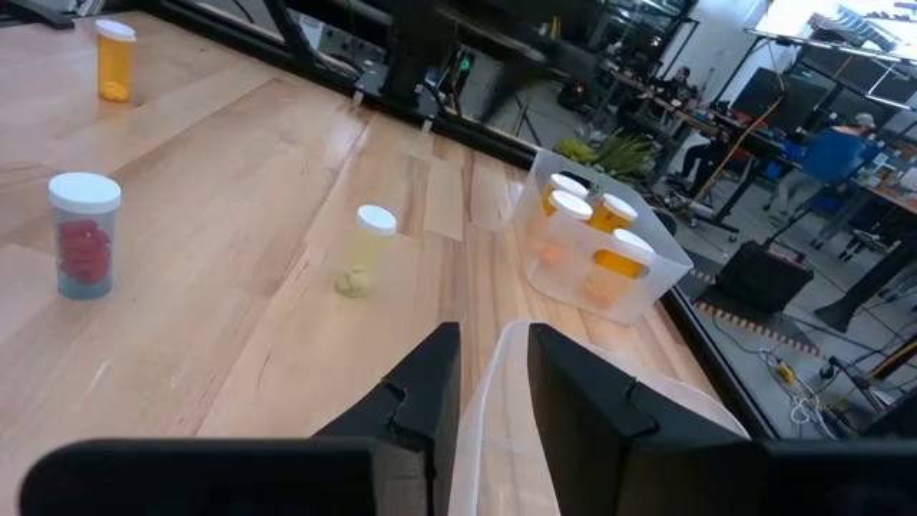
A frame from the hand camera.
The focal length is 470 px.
- I need to know which of the white ribbed cap at column 565, row 201 and the pale yellow bottle at column 377, row 222 is closer to the gripper fingertips.
A: the pale yellow bottle
B: the white ribbed cap
- A
